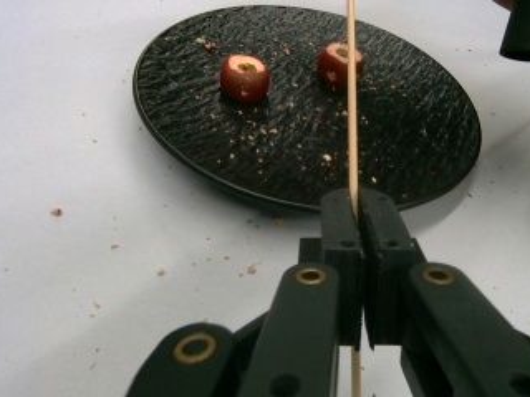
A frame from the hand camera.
Sweeping the red cored fruit located at <244, 78> farther from the thin wooden skewer located at <353, 196>: fingers go on which side of the red cored fruit located at <244, 78>, left or right, in the camera view? Format: JSON Answer: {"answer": "right"}
With only the camera's flash lighting them and equally reflective surfaces, which should I tell someone will look brighter, the thin wooden skewer located at <353, 196> or the red cored fruit located at <244, 78>? Format: JSON Answer: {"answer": "the thin wooden skewer"}
In a nearest-first ordering of the thin wooden skewer located at <353, 196> and the red cored fruit located at <244, 78> by distance from the camera, would placing the red cored fruit located at <244, 78> second be wrong or correct? Format: JSON Answer: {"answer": "correct"}
If fog creeps into the image from the top edge, which of the red cored fruit located at <244, 78> or the thin wooden skewer located at <353, 196> is swallowed first? Format: JSON Answer: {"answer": "the red cored fruit"}
